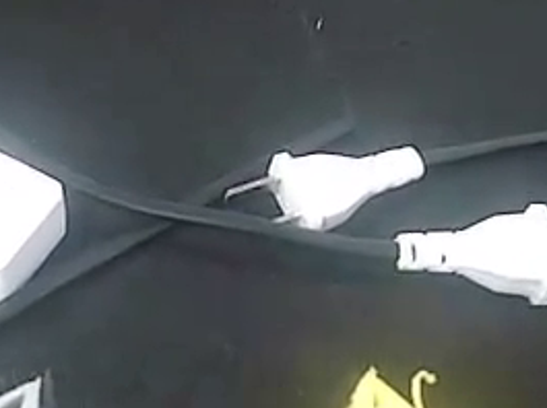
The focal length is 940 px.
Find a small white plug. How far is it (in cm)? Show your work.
Position in the image: (506, 252)
Edge pixels: (494, 217), (511, 293)
Apparent size = sqrt((511 - 494)^2 + (293 - 217)^2) = 78 px
True size ≈ 1.9 cm
Depth = focal length * true size / apparent size = 940 * 1.9 / 78 = 22.9 cm
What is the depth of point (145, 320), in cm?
22.6
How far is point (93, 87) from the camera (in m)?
0.263
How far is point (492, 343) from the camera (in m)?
0.226
